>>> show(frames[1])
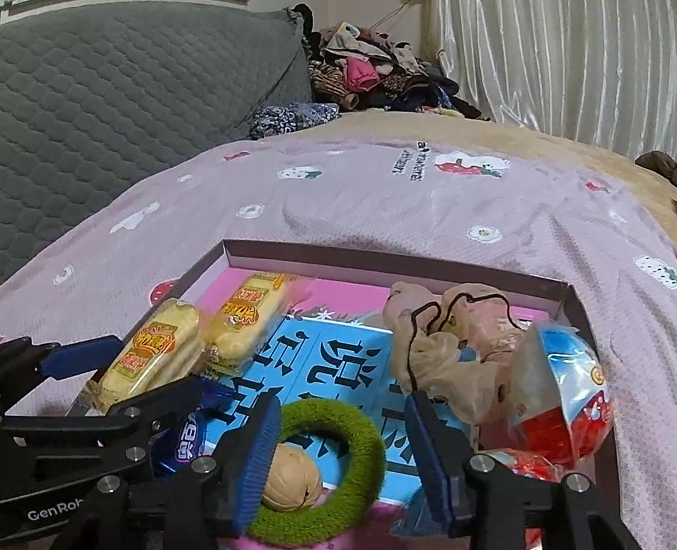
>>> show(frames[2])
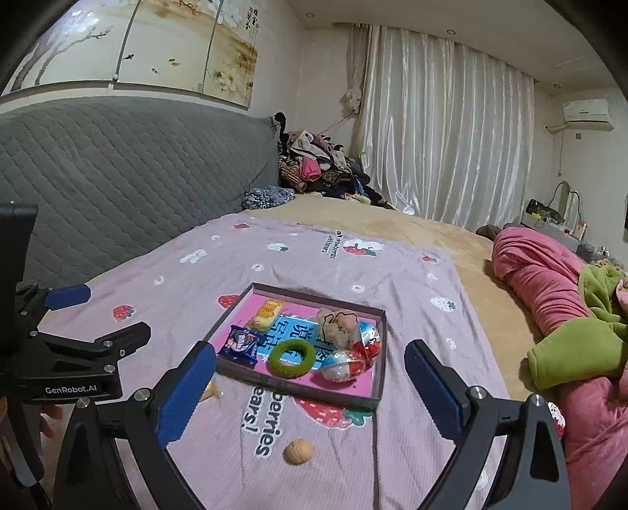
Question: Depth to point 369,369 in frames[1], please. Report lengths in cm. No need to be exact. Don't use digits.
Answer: twenty centimetres

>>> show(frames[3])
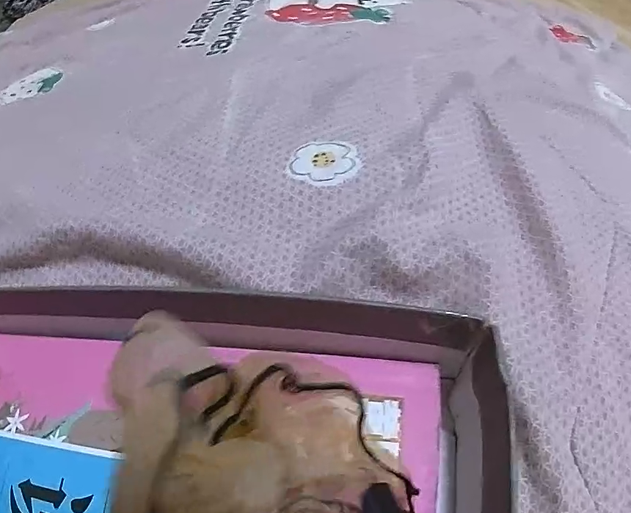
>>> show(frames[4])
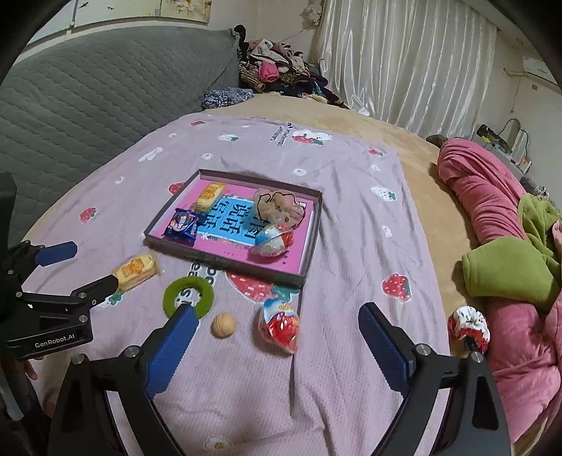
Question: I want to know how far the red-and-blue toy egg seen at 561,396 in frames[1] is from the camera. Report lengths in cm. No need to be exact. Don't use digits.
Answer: ten centimetres

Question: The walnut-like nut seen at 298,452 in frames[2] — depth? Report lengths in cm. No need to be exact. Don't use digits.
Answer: twenty-two centimetres

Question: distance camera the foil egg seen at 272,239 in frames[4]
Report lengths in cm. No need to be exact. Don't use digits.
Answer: thirty-three centimetres

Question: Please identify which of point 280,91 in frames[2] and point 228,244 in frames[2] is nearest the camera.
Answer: point 228,244 in frames[2]

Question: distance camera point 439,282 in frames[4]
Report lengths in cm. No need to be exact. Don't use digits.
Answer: thirty-six centimetres

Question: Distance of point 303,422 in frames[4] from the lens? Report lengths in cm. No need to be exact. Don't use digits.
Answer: nineteen centimetres

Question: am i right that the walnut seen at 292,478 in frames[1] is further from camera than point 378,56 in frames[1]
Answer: no

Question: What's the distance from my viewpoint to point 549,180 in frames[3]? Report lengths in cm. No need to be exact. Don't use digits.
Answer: twenty-two centimetres

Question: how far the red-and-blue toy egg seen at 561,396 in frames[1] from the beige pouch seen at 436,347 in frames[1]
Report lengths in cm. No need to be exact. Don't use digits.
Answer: six centimetres

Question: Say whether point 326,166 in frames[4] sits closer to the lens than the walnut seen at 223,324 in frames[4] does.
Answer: no

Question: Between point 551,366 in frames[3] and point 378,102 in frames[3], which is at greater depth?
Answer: point 378,102 in frames[3]

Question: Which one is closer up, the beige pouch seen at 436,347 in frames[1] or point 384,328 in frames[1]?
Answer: the beige pouch seen at 436,347 in frames[1]

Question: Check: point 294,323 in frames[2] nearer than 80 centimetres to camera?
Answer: yes

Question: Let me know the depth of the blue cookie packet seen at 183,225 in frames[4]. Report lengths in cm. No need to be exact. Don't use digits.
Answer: thirty-seven centimetres

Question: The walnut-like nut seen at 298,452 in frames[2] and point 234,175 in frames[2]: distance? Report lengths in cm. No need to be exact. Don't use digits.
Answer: one hundred twenty-nine centimetres

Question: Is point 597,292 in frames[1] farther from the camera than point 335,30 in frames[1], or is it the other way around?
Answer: point 335,30 in frames[1]

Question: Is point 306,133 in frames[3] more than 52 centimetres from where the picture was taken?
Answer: no

